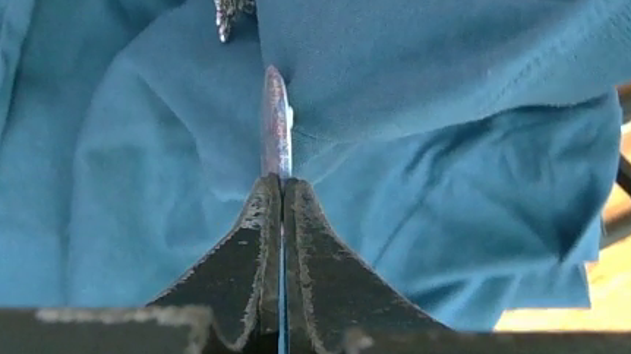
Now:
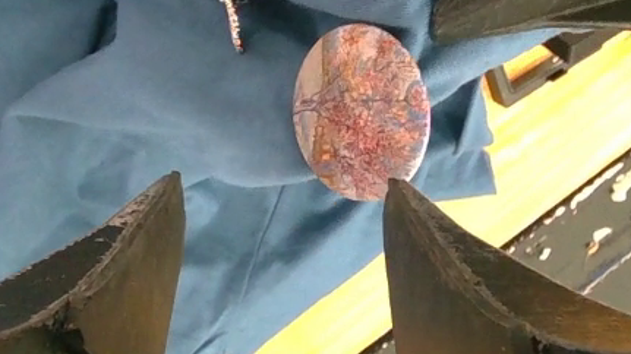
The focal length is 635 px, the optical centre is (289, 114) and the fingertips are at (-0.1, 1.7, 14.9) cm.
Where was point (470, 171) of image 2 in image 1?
[562, 285]
